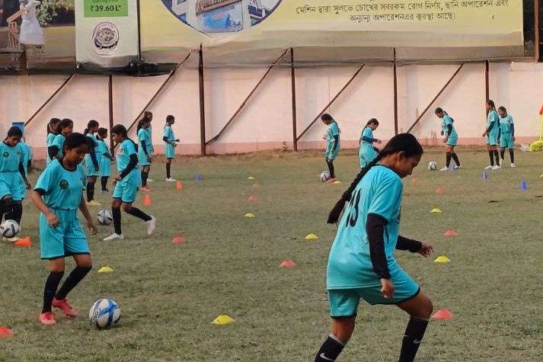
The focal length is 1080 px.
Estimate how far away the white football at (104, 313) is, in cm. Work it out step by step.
Edge pixels: (88, 313), (121, 313)
Real span ≈ 27.4 cm
Span in pixels = 121 - 88 = 33 px
Distance = focal length · real span / span in pixels = 1080 · 27.4 / 33 = 896.7 cm
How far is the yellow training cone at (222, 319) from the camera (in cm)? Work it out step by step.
Edge pixels: (211, 322), (234, 319)
Real span ≈ 19.8 cm
Span in pixels = √((234 - 211)² + (322 - 319)²) = 23 px
Distance = focal length · real span / span in pixels = 1080 · 19.8 / 23 = 929.7 cm
